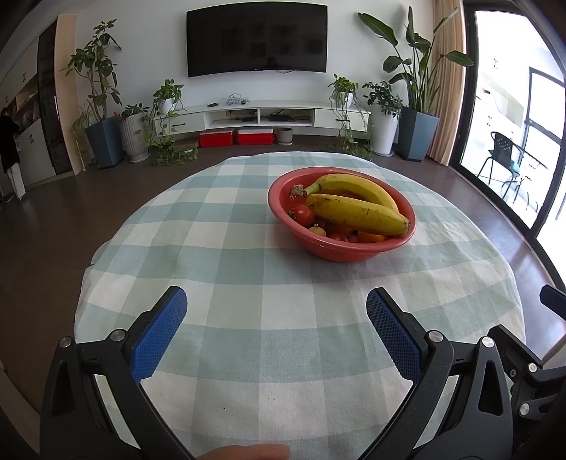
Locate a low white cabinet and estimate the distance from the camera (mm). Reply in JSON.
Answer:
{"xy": [262, 119], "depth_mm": 1875}

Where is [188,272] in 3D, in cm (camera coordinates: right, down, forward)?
(-10.4, 5.4, 24.2)

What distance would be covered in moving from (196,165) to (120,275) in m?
1.616

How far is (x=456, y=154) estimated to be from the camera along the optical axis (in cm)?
184.7

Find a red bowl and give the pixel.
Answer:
(329, 248)

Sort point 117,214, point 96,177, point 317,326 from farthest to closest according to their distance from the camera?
point 96,177, point 117,214, point 317,326

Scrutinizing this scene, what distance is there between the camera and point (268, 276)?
24.2 centimetres

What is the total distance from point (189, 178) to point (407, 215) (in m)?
0.414

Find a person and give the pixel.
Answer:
(11,152)

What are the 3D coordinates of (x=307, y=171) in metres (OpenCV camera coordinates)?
(0.050, -0.088, 0.334)

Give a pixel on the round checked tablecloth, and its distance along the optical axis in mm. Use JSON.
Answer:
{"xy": [248, 283], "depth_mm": 234}

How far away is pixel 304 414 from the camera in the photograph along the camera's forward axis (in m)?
0.126

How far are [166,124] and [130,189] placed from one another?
0.691 metres

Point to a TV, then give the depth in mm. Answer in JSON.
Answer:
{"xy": [256, 39], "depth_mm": 1449}

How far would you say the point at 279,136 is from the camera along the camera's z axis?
1.961 meters

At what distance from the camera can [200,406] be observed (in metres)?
0.128

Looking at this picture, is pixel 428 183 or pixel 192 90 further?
pixel 192 90

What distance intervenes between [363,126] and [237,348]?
2045mm

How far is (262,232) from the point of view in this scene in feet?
0.995

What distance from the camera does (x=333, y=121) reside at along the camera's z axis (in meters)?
1.714

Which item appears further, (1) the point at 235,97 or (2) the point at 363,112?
(1) the point at 235,97

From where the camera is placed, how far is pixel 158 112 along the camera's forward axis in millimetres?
1661
